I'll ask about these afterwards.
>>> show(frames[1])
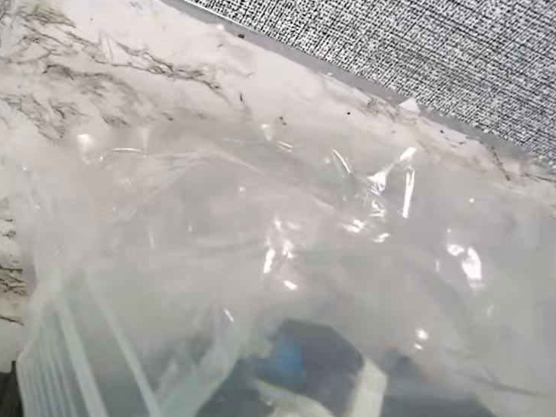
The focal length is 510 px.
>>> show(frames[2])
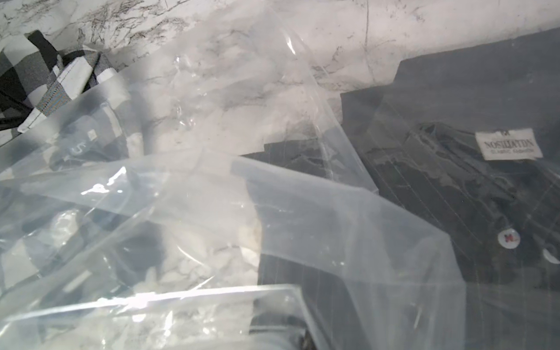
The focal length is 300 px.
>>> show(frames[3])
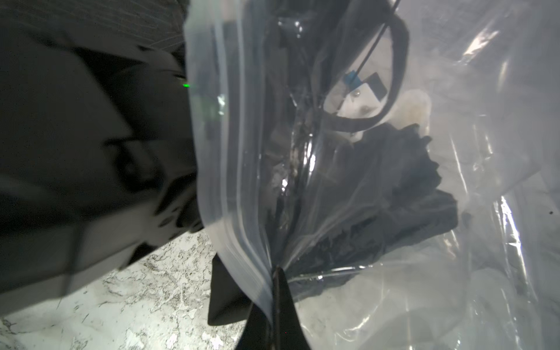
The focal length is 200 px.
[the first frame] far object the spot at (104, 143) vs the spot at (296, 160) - The spot at (296, 160)
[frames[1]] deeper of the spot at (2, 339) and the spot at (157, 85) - The spot at (157, 85)
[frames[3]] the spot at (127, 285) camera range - 0.24 meters
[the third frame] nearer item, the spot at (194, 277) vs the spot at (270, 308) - The spot at (270, 308)
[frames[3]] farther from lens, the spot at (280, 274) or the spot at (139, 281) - The spot at (139, 281)
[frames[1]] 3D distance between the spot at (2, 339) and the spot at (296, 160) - 0.30 meters
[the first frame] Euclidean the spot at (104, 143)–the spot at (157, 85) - 0.08 meters
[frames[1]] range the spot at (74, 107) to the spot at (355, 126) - 0.28 meters
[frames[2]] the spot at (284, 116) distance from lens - 0.29 meters
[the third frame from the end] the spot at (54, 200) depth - 0.36 meters
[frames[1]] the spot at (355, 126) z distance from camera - 0.55 meters
